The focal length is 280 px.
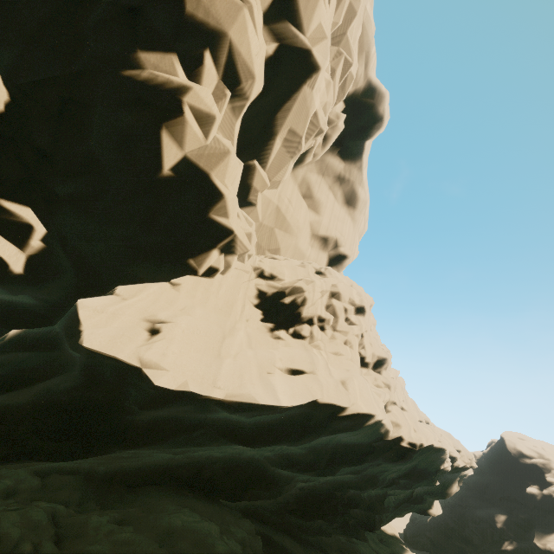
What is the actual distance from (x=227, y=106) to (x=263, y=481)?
17.3 meters

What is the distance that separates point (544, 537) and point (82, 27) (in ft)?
213

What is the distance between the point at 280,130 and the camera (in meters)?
14.7

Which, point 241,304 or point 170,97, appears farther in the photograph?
point 241,304

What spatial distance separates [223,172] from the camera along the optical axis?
10438 mm

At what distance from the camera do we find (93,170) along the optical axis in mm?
9172

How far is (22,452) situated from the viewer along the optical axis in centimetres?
509

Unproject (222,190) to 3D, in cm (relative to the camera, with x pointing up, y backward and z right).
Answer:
(324, -1041, -203)

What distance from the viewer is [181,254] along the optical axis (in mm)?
10438

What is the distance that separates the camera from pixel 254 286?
13242 millimetres

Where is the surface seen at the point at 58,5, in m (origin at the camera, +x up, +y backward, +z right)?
(7.94, -8.11, -6.40)

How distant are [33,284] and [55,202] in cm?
273

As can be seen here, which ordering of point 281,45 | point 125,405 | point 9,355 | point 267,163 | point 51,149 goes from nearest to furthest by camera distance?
point 125,405
point 9,355
point 51,149
point 281,45
point 267,163

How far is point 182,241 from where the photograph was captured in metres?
10.4

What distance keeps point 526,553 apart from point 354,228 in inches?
1953

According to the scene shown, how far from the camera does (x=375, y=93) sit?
23172 millimetres

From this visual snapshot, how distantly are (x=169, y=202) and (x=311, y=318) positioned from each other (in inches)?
286

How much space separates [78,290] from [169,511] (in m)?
9.30

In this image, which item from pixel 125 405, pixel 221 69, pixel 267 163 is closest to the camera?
pixel 125 405

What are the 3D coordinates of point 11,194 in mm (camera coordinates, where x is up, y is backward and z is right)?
(2372, -7949, -7614)

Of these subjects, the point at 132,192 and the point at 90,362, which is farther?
the point at 132,192

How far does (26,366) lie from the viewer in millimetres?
6113

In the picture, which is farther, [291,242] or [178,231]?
[291,242]
